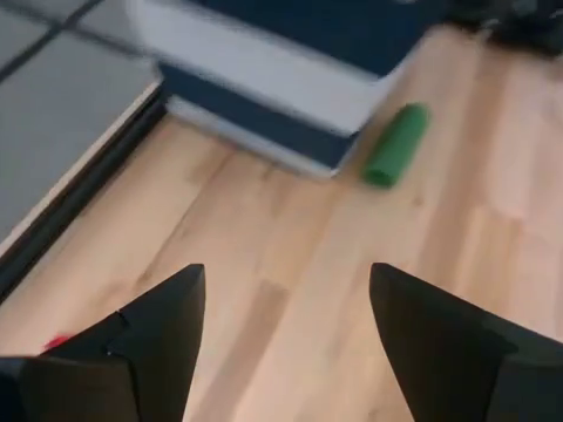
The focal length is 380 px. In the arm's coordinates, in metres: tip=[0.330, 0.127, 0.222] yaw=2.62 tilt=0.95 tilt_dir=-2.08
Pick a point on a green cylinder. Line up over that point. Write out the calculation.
Green cylinder: at (402, 134)
Spot straight below the gripper: (277, 402)
Offset right in the image ≈ 0.144 m
Offset up in the image ≈ 0.258 m
Image right, in the arm's axes = (cos(yaw), sin(yaw)) = (cos(2.62), sin(2.62)) = (-0.867, 0.498)
Image up, in the arm's axes = (-sin(yaw), cos(yaw)) = (-0.498, -0.867)
Move = offset right × image right + offset up × image up = 0.144 × (-0.867, 0.498) + 0.258 × (-0.498, -0.867) = (-0.253, -0.152) m
New position = tip + move = (0.330, 0.127) + (-0.253, -0.152) = (0.077, -0.025) m
Length of the move = √((-0.253)² + (-0.152)²) = 0.295 m
Lined up before the move (within 0.02 m)? 0.295 ≥ 0.02, so no
